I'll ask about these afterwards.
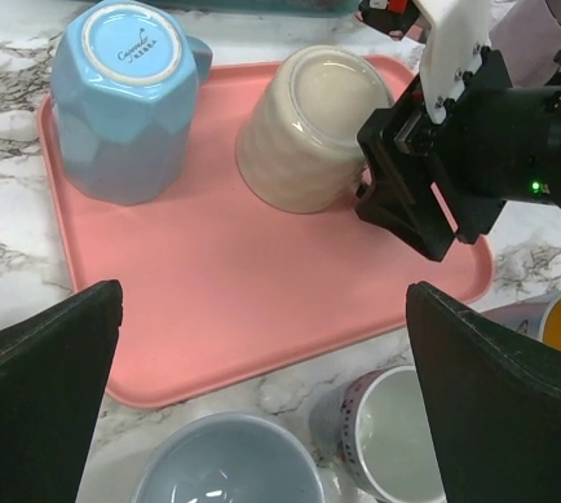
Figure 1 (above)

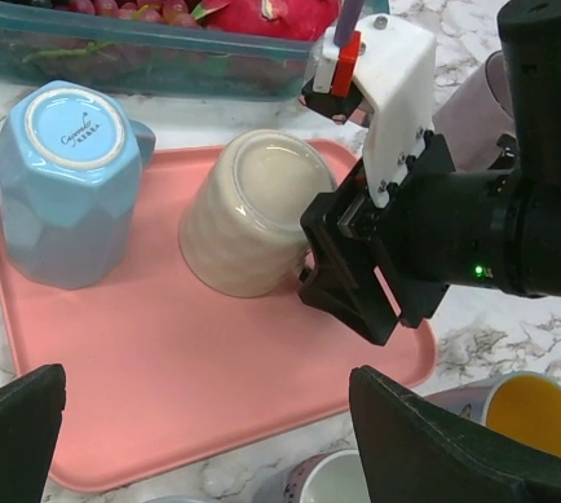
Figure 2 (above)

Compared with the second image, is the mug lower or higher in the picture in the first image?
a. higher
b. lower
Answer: a
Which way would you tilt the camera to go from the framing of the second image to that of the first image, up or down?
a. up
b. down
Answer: b
